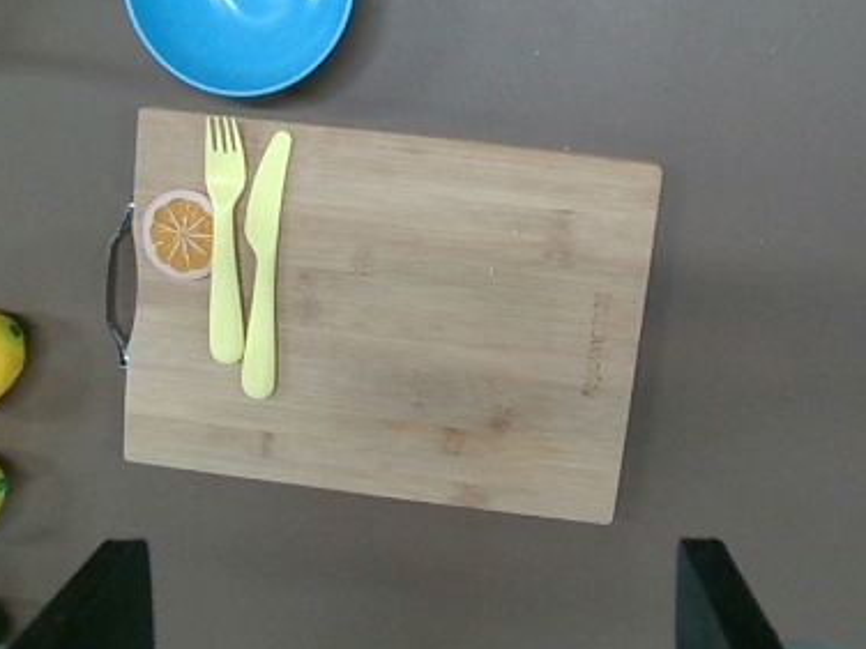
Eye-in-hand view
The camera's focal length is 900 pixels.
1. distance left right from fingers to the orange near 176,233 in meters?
0.180 to the left
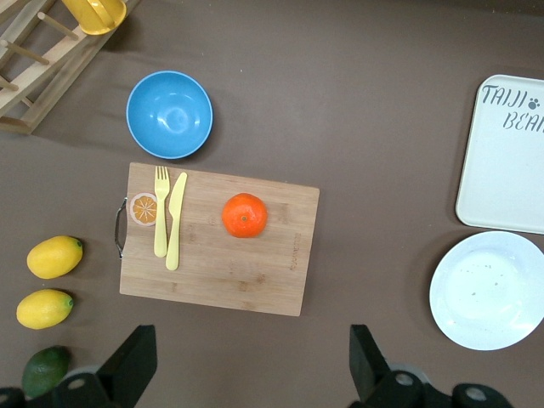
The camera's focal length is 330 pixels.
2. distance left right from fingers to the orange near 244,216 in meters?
0.038 to the left
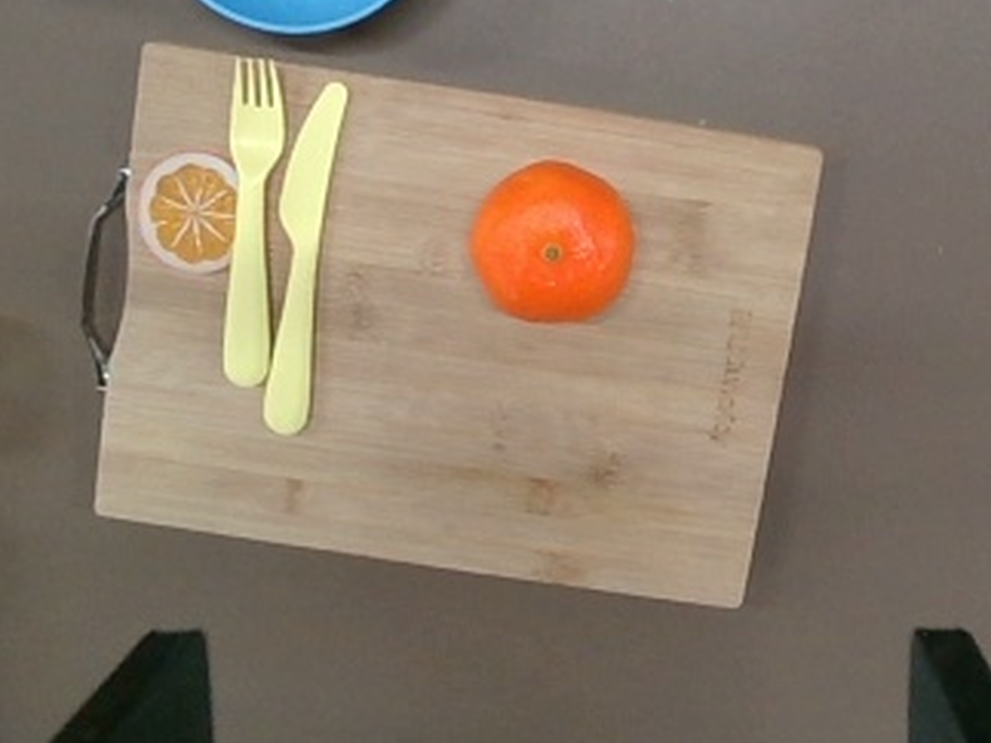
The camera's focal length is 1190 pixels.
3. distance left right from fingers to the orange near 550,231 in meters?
0.029 to the left
